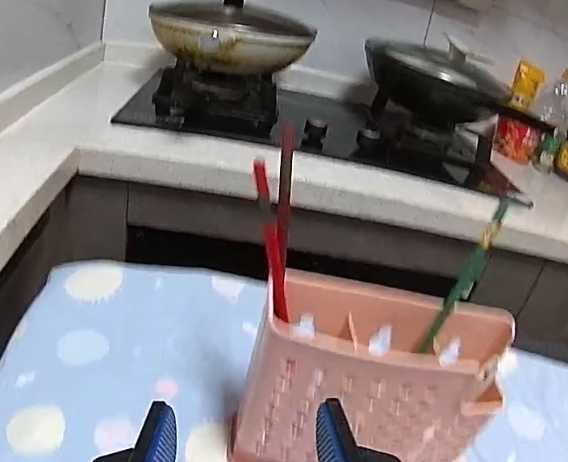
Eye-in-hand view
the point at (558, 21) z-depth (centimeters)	114.1
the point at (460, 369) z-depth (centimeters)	28.3
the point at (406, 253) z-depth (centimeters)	78.2
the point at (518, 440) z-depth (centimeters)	42.7
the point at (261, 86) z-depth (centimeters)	95.8
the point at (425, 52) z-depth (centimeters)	93.8
